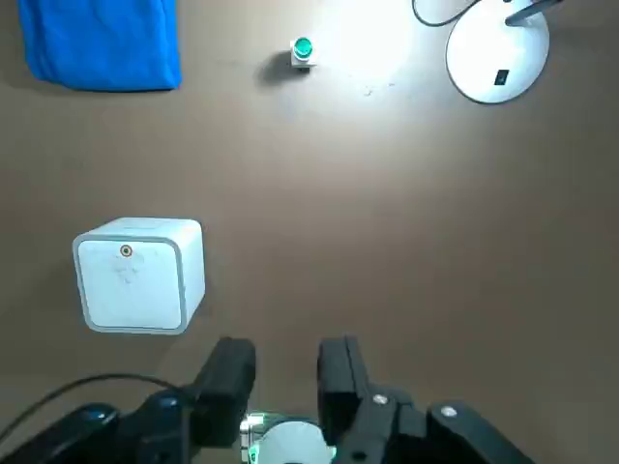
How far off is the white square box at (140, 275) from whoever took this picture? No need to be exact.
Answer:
Depth: 51 cm.
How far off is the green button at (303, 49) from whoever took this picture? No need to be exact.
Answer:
Depth: 46 cm.
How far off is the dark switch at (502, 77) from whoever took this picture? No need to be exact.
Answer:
Depth: 53 cm.
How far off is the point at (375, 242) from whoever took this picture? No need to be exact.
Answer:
Depth: 62 cm.
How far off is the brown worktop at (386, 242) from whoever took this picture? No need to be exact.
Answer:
Depth: 62 cm.
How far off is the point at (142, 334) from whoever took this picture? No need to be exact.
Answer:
Depth: 68 cm.
